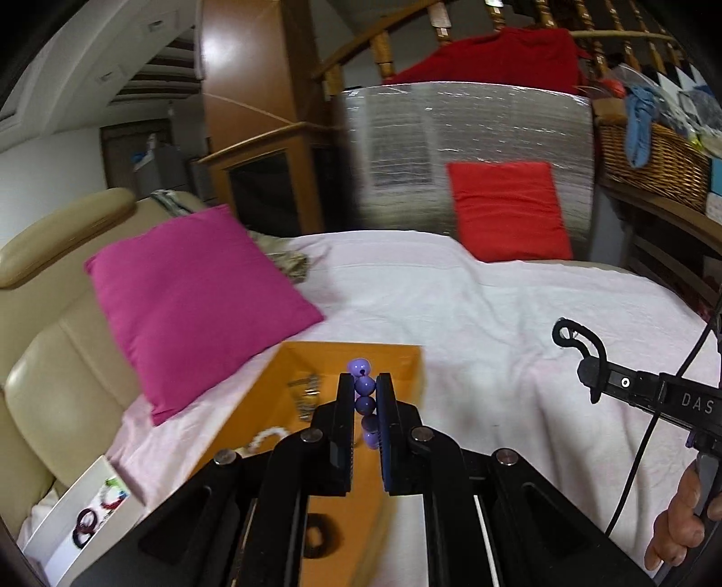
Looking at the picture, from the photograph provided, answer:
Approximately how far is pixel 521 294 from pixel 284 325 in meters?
0.476

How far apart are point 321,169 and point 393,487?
0.986 meters

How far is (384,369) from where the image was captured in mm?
345

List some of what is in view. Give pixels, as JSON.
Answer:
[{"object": "orange open-top cardboard box", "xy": [409, 361]}, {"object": "purple round-bead bracelet", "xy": [364, 402]}, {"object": "beige leather sofa", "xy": [45, 361]}, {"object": "white bead bracelet", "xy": [266, 440]}]

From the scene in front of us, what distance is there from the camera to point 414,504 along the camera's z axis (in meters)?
0.211

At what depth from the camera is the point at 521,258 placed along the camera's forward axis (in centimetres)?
71.9

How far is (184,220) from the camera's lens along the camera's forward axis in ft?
1.527

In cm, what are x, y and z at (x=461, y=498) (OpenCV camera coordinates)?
(2.4, 4.4, 5.1)

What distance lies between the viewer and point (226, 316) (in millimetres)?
420

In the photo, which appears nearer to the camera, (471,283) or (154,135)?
(471,283)

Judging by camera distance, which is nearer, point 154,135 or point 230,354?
point 230,354

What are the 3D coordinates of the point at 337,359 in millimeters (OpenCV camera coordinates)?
(-31, 65, 365)

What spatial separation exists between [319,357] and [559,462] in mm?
331

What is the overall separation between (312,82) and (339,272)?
81.3 centimetres

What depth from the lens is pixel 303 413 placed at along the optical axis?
0.319 meters

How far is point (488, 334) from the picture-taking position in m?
0.411

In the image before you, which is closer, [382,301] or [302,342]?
[302,342]

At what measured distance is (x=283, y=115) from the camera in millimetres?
711
